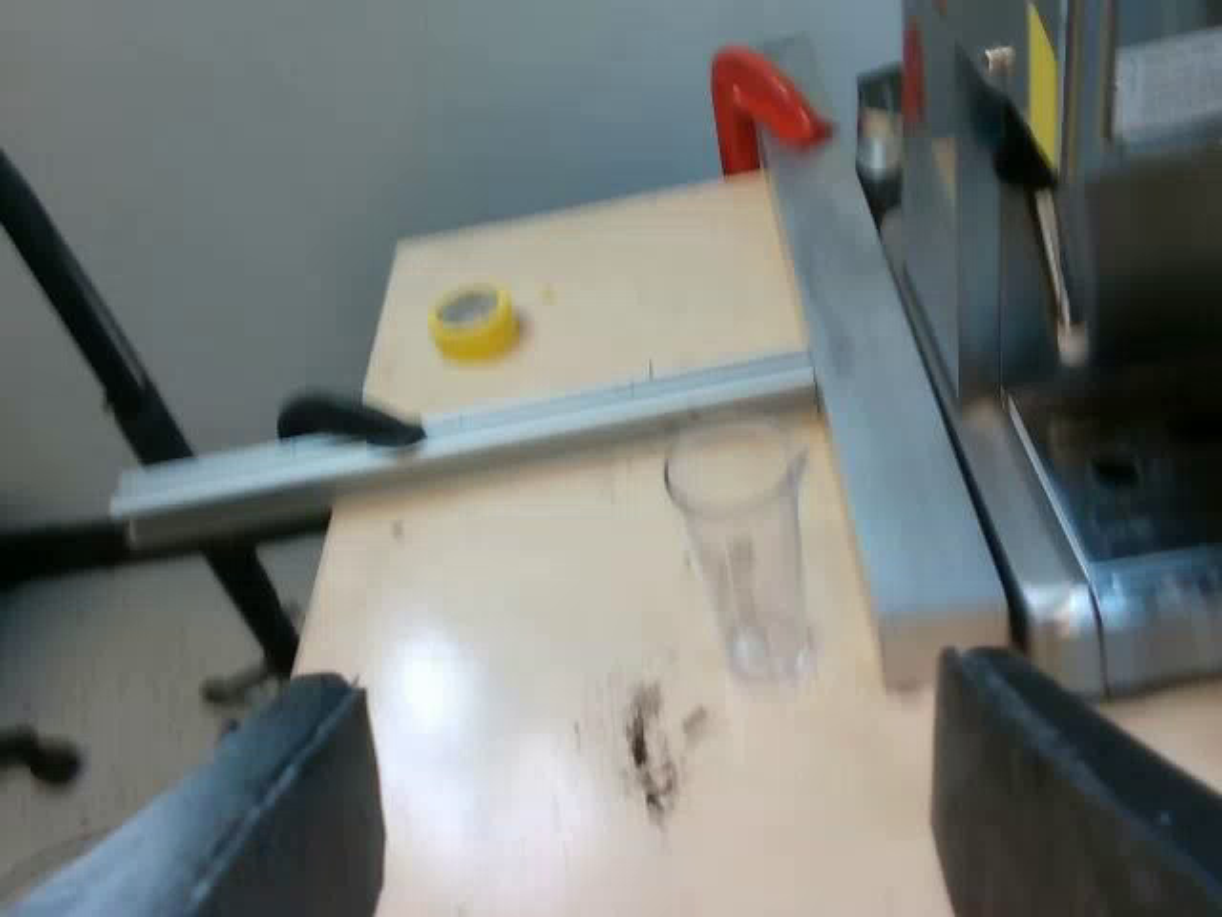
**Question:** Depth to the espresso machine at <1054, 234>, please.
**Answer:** Around 47.3 centimeters

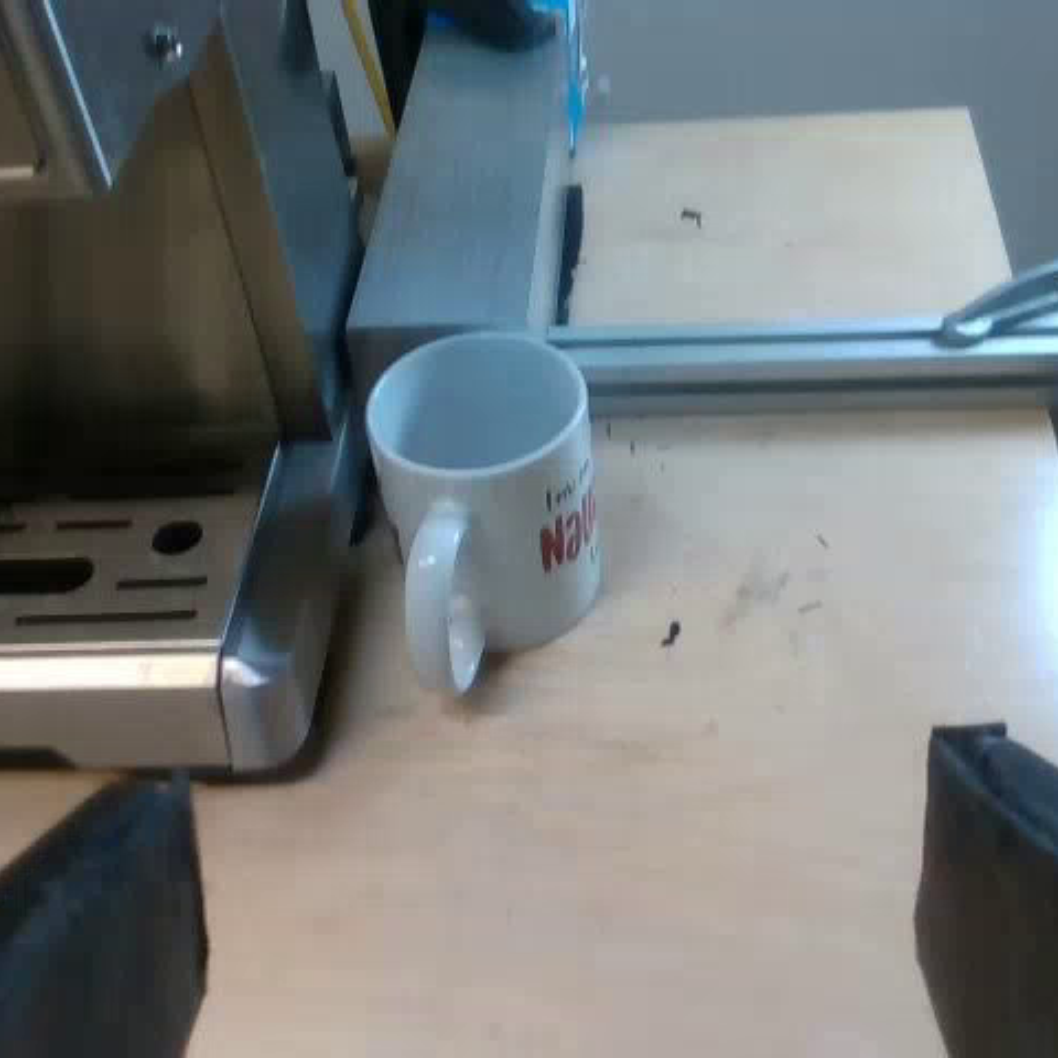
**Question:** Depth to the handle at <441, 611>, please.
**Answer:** Around 45.0 centimeters

